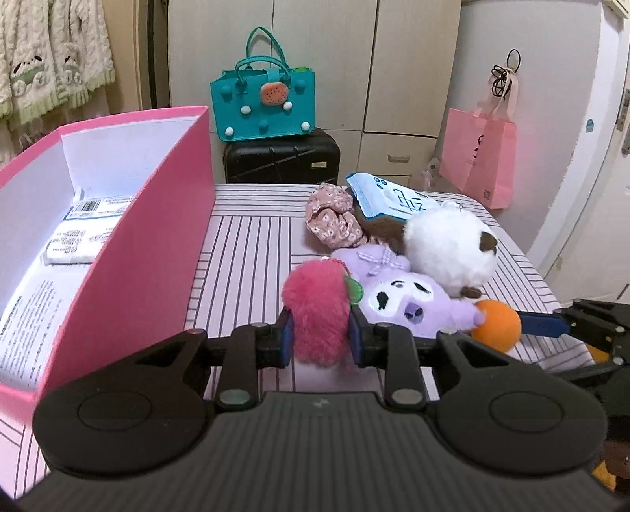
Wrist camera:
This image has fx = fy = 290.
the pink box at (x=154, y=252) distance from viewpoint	0.142 metres.
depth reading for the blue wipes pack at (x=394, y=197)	0.295 metres.
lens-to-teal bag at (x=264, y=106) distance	0.775 metres.
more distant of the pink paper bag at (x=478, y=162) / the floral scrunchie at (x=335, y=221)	The pink paper bag.
